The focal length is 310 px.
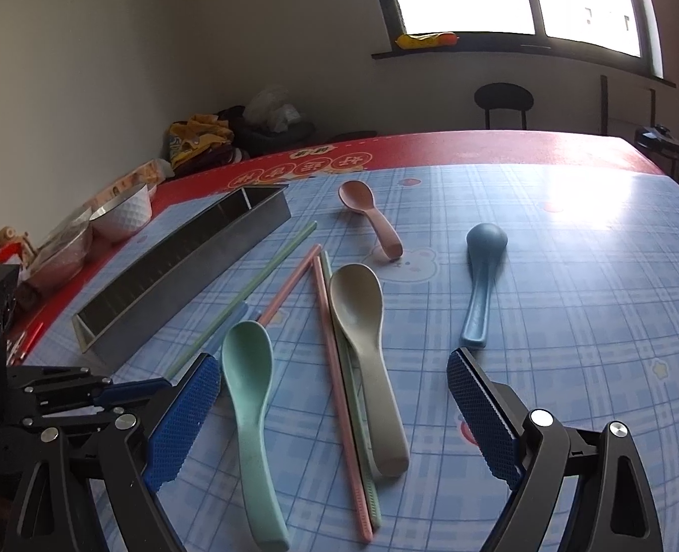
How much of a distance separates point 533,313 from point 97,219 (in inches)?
25.94

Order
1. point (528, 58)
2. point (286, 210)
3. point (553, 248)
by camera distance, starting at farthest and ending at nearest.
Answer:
1. point (528, 58)
2. point (286, 210)
3. point (553, 248)

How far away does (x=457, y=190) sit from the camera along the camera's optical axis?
335 mm

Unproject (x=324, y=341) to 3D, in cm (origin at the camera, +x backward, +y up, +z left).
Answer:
(-20.5, -4.4, 1.0)

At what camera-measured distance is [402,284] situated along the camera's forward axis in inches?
9.14

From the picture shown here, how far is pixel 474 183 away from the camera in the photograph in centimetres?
34.2

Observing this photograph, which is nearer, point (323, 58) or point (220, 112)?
point (323, 58)

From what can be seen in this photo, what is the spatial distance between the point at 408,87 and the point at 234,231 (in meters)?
1.135

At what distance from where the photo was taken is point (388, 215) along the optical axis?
321 millimetres

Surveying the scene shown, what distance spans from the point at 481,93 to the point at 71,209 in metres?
1.491

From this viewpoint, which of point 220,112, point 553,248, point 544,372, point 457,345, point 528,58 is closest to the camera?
point 544,372

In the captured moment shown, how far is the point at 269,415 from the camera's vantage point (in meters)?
0.167

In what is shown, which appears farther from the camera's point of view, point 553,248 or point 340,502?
point 553,248

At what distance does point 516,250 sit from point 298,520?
249mm

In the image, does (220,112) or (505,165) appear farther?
(220,112)

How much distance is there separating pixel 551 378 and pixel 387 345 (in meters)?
0.106

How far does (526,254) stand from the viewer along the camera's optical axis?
224mm

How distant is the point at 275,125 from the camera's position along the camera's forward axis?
1.087 meters

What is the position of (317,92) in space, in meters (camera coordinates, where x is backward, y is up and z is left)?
(-1.176, 0.802, 0.089)

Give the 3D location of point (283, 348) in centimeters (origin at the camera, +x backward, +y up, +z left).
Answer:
(-20.8, -5.0, 3.9)

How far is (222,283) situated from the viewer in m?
0.289

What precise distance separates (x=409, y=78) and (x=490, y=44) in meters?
0.391

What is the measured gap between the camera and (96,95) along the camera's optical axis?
64.9 centimetres
